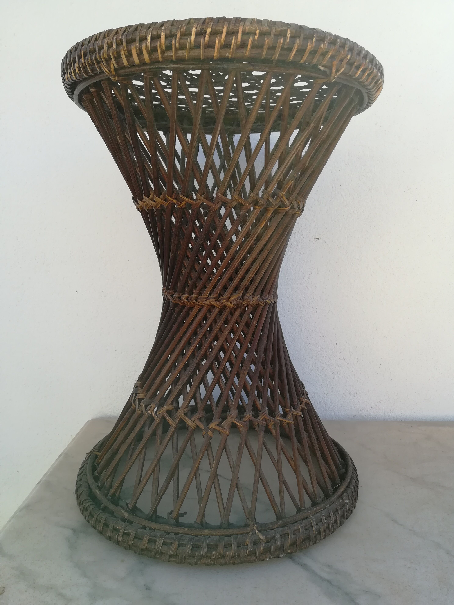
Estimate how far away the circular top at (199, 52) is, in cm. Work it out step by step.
Edge pixels: (61, 62), (381, 68)
Actual size ≈ 34.1 cm
Size in pixels = √((381 - 61)² + (68 - 62)²) = 320 px
Focal length ≈ 450 px
Distance = focal length × actual size / size in pixels = 450 × 34.1 / 320 = 48.0 cm
